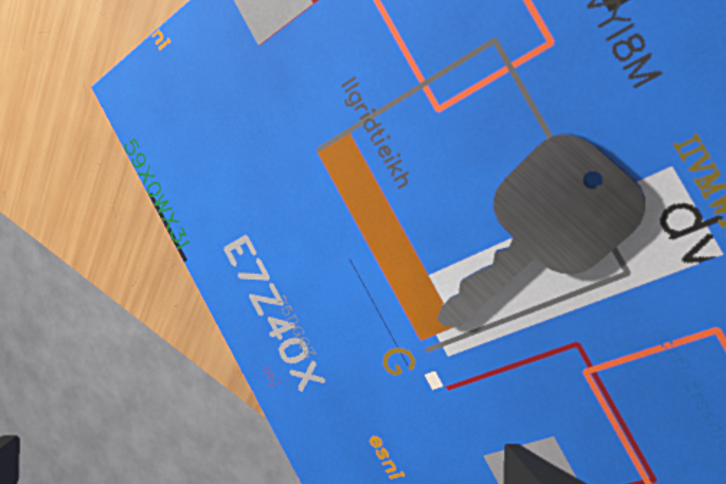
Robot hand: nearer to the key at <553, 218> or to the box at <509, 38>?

key

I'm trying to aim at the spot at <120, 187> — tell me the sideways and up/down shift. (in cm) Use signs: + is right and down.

-8.2, -5.4

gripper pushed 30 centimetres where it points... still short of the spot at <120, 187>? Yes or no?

No

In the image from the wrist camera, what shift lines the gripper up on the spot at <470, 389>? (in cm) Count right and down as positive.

5.1, -0.7

